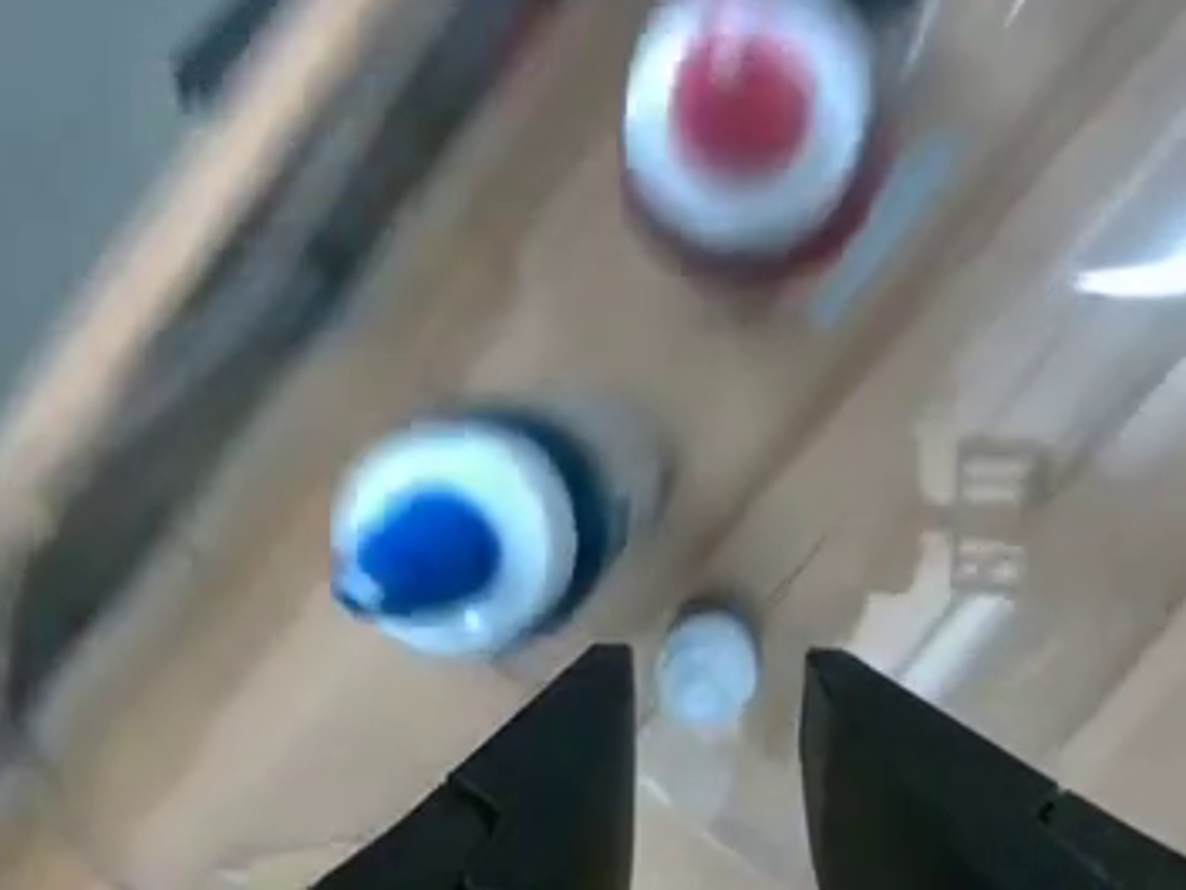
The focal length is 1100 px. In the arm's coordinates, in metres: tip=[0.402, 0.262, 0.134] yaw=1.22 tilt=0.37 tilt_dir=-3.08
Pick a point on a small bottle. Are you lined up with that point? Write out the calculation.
Small bottle: at (749, 123)
Where the gripper would land: (776, 605)
Error right in the image ≈ 0.001 m
Error up in the image ≈ 0.060 m
Image right, in the arm's axes = (cos(yaw), sin(yaw)) = (cos(1.22), sin(1.22)) = (0.344, 0.939)
Image up, in the arm's axes = (-sin(yaw), cos(yaw)) = (-0.939, 0.344)
Move = error right × image right + error up × image up = 0.001 × (0.344, 0.939) + 0.060 × (-0.939, 0.344) = (-0.056, 0.022) m
Goal = tip + move = (0.402, 0.262) + (-0.056, 0.022) = (0.346, 0.284) m
Distance to move = √((-0.056)² + 0.022²) = 0.060 m
Lined up (within 0.02 m)? 0.060 ≥ 0.02, so no
